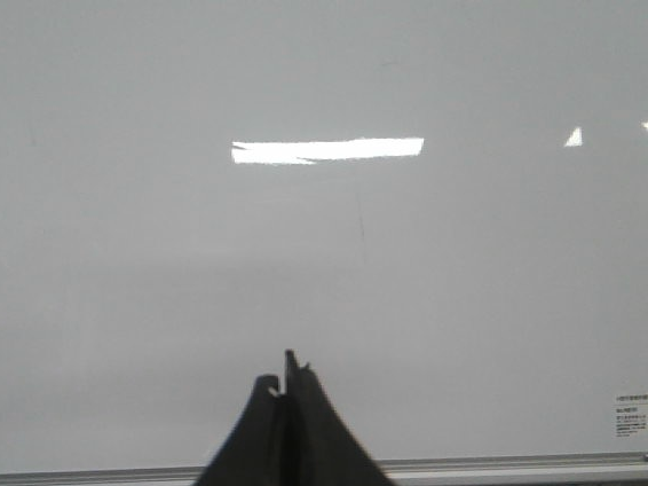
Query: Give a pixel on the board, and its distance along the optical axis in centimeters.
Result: (282, 228), 34.6 centimeters
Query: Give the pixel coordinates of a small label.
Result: (627, 413)
